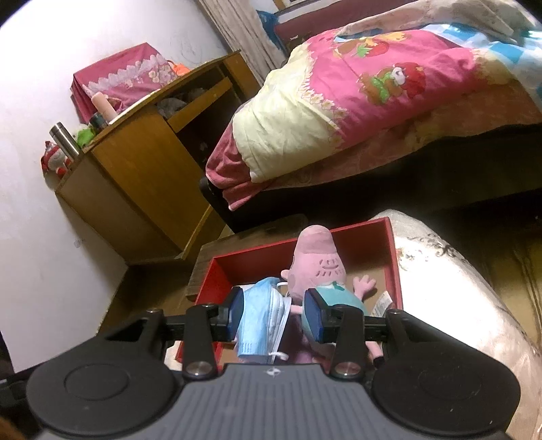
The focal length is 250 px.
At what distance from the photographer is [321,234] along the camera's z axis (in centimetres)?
29.2

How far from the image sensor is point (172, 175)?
0.860m

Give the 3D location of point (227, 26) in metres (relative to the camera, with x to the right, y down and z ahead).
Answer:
(-0.466, -2.131, 1.878)

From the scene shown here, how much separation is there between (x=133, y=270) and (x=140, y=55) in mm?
1287

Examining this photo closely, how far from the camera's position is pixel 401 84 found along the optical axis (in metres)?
0.283

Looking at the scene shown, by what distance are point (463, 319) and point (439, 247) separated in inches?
4.30

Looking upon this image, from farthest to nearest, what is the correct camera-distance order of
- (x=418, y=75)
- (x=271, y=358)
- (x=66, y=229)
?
(x=66, y=229)
(x=418, y=75)
(x=271, y=358)

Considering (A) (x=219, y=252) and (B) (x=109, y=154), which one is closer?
(A) (x=219, y=252)

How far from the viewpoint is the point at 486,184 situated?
353 millimetres

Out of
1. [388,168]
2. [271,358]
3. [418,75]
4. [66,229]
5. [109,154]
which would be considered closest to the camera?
[271,358]

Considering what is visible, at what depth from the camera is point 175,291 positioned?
0.965 meters

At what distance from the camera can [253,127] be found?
42.2cm

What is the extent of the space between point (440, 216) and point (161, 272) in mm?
1039

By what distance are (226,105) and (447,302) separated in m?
1.495

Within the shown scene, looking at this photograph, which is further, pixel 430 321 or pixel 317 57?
pixel 317 57

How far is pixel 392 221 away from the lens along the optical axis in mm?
361

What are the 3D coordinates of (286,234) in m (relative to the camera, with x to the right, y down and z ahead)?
(0.025, -0.003, 0.487)

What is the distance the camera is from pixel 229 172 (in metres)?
0.488

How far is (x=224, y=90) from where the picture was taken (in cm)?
116.3

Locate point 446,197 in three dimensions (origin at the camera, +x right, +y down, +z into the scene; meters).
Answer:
(0.335, -0.075, 0.402)

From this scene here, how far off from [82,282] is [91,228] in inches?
9.86

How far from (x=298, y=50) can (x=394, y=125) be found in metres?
1.085
